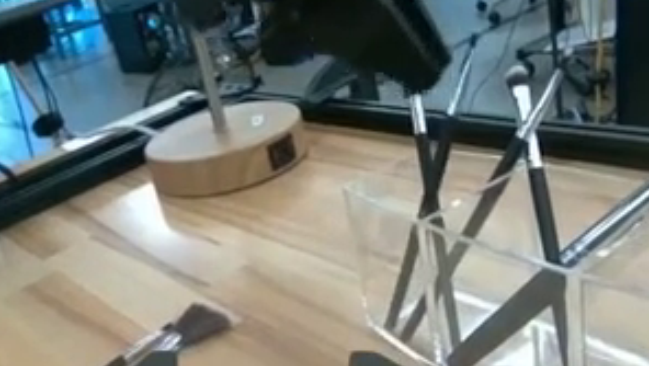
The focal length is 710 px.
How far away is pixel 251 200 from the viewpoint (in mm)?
551

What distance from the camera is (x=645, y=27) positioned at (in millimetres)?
2327

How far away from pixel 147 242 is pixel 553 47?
2.908 meters

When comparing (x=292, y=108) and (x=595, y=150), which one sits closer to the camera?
(x=595, y=150)

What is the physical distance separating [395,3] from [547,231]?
0.114 meters

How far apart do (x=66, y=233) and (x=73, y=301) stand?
4.91 inches

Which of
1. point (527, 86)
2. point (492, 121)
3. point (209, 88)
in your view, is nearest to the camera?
point (527, 86)

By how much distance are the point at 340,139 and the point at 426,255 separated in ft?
1.125

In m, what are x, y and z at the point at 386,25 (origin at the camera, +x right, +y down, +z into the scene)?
(0.024, -0.065, 0.313)

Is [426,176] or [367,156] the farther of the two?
[367,156]

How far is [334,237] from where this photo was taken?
0.470 metres

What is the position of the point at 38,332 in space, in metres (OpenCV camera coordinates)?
(-0.178, 0.092, 0.418)

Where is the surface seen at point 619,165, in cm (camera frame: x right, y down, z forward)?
(18.4, -0.9, 49.3)

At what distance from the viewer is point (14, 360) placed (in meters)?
0.392

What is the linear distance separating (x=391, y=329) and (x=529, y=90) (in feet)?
0.414

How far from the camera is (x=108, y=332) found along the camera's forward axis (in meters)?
0.405

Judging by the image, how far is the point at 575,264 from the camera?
27.7 centimetres

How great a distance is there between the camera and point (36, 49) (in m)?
0.973

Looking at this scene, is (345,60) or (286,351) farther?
(286,351)

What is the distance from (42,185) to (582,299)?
512 millimetres

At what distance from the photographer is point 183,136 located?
2.046 ft

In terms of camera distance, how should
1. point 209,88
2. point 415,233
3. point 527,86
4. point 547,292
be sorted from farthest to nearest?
point 209,88
point 527,86
point 415,233
point 547,292

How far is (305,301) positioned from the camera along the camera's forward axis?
0.403 metres
